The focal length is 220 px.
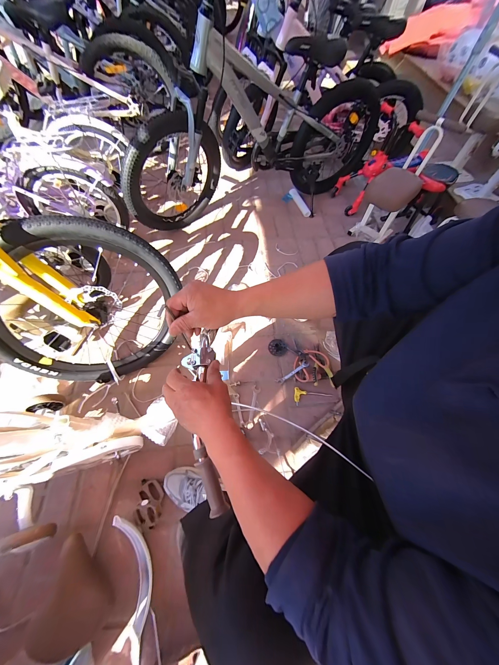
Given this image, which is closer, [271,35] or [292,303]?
[292,303]

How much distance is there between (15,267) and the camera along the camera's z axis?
0.499 m

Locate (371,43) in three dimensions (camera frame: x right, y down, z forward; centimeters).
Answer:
(57.6, -136.0, 105.8)

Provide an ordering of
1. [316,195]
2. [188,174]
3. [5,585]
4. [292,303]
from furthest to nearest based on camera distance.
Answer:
[316,195], [188,174], [5,585], [292,303]

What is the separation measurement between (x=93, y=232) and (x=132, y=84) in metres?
1.709

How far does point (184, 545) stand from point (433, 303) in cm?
60.4

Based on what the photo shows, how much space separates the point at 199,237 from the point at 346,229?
813 millimetres

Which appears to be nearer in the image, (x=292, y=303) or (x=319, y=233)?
(x=292, y=303)

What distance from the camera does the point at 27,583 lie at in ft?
1.916

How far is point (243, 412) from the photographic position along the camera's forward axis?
0.809 m

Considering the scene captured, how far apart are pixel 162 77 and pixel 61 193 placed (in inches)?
36.02

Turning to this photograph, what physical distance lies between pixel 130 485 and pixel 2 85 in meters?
1.489

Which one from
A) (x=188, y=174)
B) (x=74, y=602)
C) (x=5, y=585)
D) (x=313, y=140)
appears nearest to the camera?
(x=74, y=602)

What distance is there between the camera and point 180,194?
110.9 centimetres

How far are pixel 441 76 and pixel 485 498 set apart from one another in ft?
7.939

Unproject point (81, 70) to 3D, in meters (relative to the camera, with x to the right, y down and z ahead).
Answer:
(-0.840, -1.308, 1.124)

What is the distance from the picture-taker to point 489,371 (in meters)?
0.198

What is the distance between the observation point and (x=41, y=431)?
0.561 m

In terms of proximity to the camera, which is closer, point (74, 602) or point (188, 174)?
point (74, 602)

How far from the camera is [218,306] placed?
35.9 centimetres

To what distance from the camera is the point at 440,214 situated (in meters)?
1.158

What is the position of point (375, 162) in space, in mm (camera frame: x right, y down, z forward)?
(654, -877, 1163)

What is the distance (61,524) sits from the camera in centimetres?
65.7
